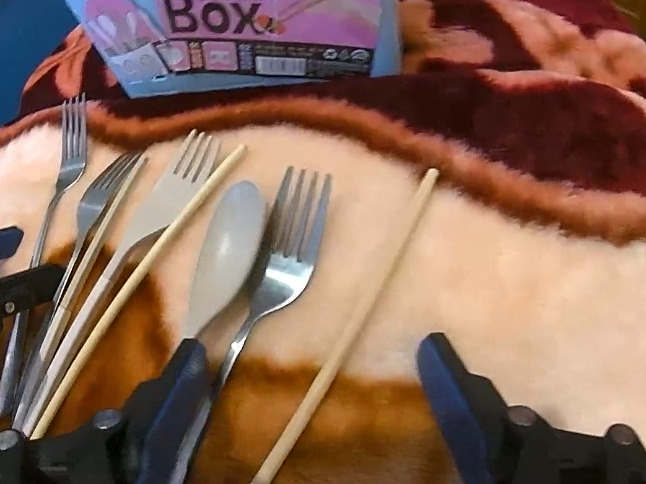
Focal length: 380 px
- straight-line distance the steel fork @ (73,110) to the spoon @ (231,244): 20.6cm
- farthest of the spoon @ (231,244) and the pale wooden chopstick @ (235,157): the pale wooden chopstick
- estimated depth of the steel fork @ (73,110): 23.2cm
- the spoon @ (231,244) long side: 5.7cm
